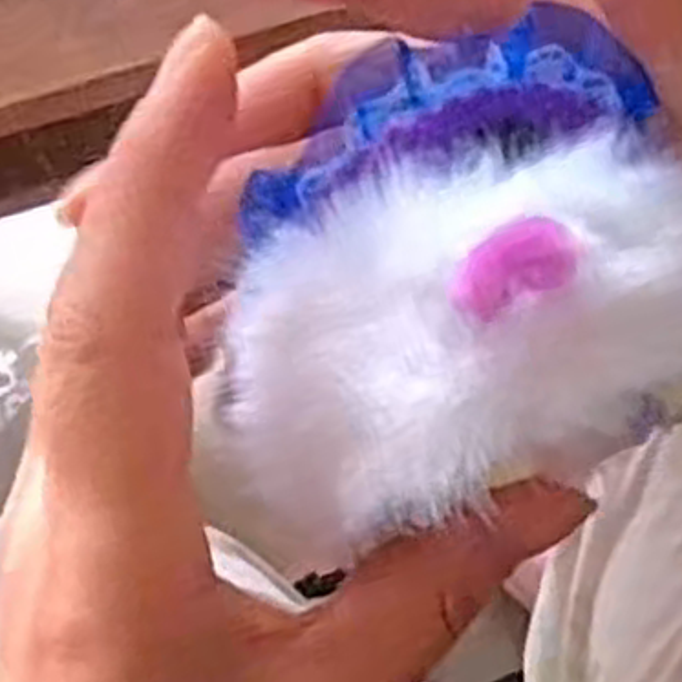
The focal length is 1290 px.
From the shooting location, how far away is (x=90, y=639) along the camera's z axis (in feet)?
0.620

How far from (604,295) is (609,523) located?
0.353 m

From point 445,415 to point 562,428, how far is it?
17 millimetres

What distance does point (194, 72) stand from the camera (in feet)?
0.604

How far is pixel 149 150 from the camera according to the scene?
0.182m

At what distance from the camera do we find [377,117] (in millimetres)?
195

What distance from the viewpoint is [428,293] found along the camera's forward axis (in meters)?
0.182

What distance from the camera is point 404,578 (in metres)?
0.208

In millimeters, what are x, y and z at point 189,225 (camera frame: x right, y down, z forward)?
(-21, -16, 188)

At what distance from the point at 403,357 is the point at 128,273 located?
0.130 ft

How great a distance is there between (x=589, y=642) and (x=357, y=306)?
0.368m

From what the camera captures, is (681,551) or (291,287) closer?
(291,287)

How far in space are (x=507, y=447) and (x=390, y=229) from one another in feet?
0.118

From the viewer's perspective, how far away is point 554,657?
543 mm

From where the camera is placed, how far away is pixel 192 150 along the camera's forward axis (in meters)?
0.186

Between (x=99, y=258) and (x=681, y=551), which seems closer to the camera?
(x=99, y=258)

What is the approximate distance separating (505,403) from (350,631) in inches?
2.05

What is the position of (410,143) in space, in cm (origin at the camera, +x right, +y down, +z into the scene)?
(1.0, -2.9, 19.2)

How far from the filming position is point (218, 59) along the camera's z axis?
7.31 inches

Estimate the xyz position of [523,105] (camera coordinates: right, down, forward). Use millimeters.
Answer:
(28, -36, 194)
